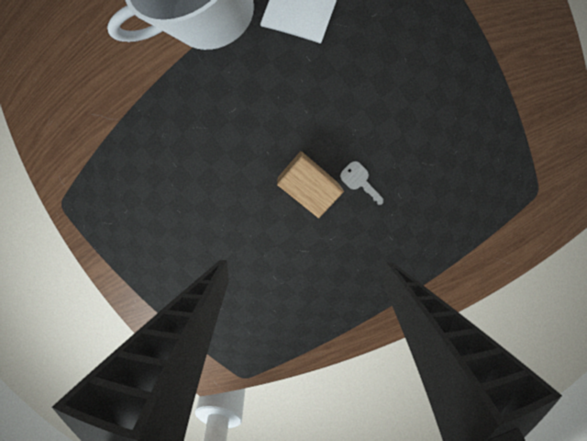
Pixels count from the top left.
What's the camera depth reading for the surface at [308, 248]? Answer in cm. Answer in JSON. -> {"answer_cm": 30.6}
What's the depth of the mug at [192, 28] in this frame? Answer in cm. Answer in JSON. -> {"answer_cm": 15.3}
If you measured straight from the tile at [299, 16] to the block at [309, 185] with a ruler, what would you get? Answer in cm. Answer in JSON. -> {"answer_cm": 15.7}
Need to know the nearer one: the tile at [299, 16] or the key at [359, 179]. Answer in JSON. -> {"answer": "tile"}
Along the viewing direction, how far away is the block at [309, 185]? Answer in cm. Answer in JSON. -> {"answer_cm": 24.9}
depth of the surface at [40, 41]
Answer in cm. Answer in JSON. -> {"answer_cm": 19.3}
